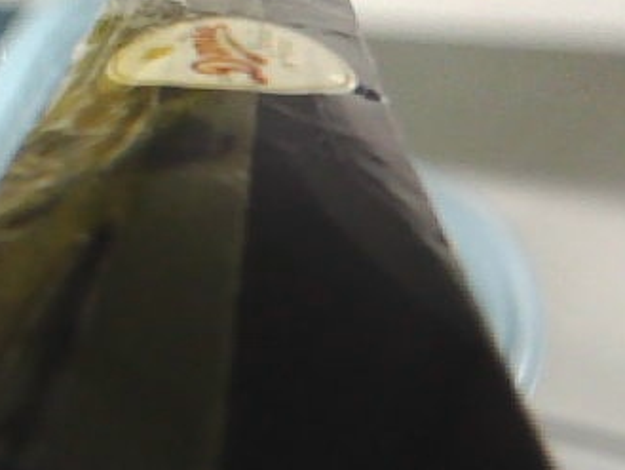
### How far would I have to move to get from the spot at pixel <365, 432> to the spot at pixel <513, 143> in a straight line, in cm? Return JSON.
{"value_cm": 53.6}

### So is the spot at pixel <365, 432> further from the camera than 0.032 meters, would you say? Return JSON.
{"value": true}

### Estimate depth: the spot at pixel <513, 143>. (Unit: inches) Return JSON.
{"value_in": 23.2}

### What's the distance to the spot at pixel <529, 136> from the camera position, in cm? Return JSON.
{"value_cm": 59.0}

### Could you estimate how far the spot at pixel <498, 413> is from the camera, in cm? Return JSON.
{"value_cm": 7.1}

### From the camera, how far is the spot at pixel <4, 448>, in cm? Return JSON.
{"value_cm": 5.5}

